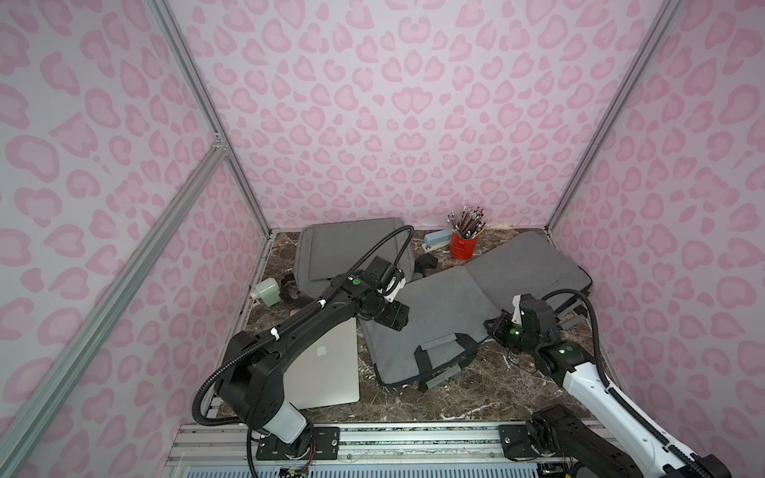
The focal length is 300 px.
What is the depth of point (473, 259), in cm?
111.8
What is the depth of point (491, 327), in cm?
74.1
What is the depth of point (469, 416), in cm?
79.2
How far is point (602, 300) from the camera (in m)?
0.996
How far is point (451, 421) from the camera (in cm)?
79.2
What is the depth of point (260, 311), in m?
1.008
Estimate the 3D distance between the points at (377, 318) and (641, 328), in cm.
74.5
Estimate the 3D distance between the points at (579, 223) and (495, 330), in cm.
64.9
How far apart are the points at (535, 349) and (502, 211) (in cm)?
71.9
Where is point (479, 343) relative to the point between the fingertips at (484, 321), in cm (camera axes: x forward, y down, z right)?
-2.6, 5.3, -2.0
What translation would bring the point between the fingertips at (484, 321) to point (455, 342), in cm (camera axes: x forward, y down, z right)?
0.6, 6.1, -8.0
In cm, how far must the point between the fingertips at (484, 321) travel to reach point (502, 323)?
10.6
